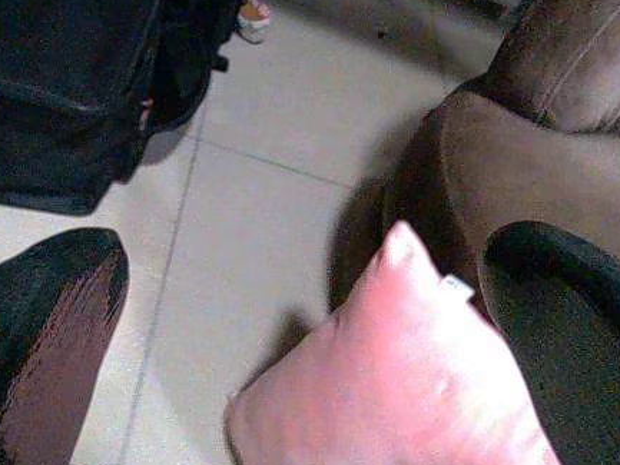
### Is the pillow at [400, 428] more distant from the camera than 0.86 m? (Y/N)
N

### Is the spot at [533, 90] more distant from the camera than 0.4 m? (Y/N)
Y

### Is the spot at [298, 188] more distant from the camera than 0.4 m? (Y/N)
Y

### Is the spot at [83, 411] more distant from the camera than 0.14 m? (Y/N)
N

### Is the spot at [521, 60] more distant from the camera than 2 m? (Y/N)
N

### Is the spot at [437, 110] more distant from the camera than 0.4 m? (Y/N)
Y

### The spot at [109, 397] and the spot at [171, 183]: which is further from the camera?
spot at [171, 183]

